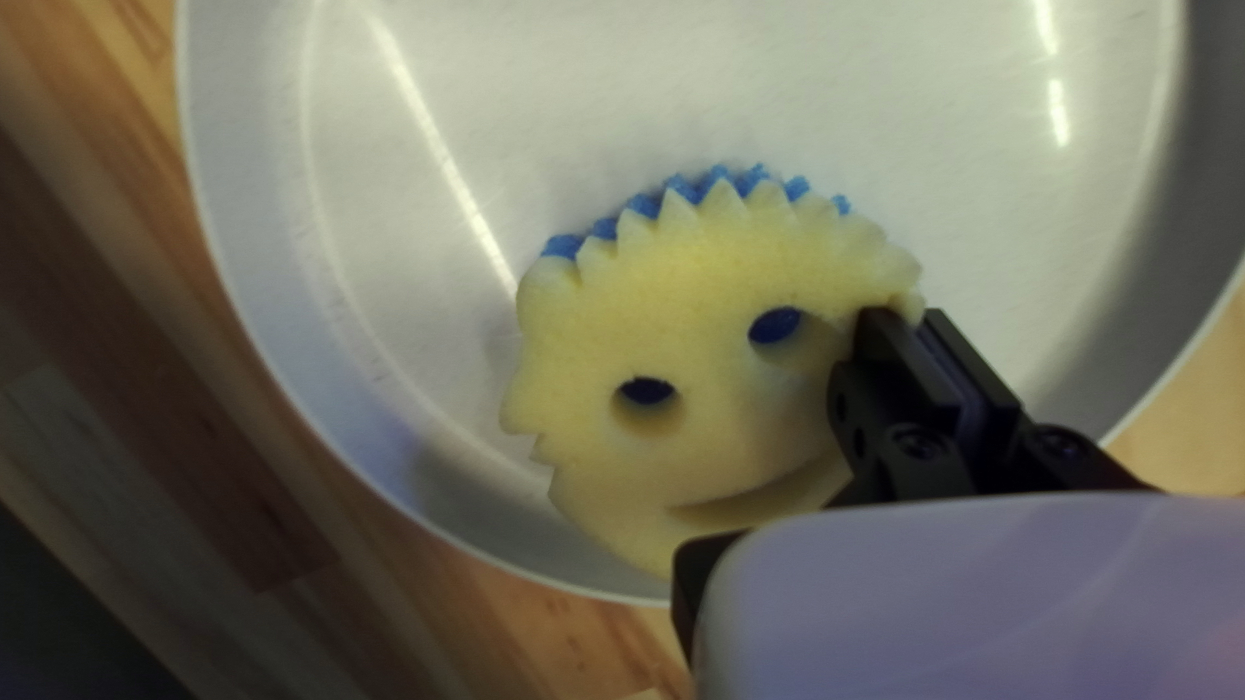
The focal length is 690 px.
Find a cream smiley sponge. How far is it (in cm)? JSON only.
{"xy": [689, 307], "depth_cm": 15.1}
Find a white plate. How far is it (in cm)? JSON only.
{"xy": [421, 135], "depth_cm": 17.3}
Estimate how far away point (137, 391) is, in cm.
20.5
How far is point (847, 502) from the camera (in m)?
0.108
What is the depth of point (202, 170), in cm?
15.4
